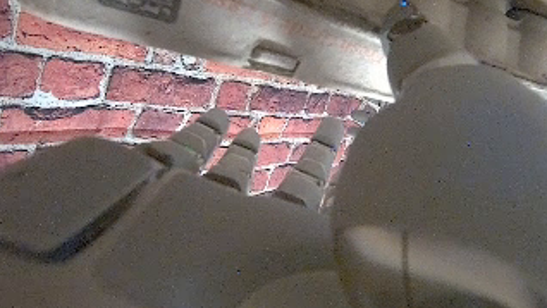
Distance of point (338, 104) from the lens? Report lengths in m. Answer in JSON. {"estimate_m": 1.118}
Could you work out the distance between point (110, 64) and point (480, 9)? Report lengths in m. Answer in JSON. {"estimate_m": 0.614}
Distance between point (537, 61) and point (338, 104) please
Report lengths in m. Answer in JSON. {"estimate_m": 0.954}
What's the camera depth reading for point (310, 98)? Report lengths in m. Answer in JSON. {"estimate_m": 1.024}
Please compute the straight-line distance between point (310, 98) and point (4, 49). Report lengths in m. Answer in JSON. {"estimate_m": 0.652}
